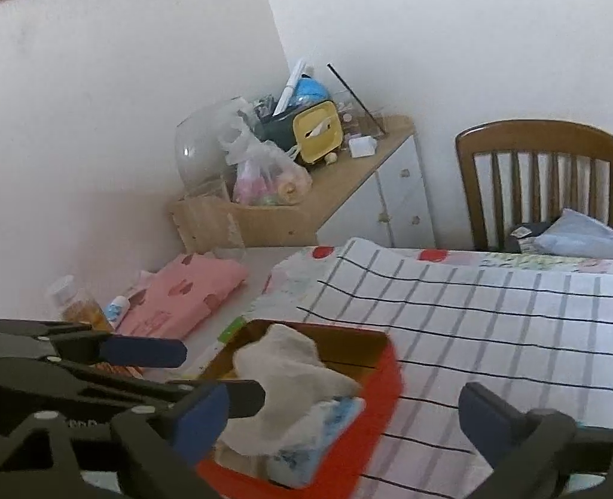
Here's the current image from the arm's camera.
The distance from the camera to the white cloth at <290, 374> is 14 inches.
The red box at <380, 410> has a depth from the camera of 15 inches.
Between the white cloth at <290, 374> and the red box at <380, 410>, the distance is 4 inches.
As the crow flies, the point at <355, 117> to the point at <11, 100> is 34 inches.
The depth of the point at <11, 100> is 25 inches.
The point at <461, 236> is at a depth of 52 inches.
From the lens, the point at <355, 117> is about 46 inches away.
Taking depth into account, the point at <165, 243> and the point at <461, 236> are 34 inches apart.
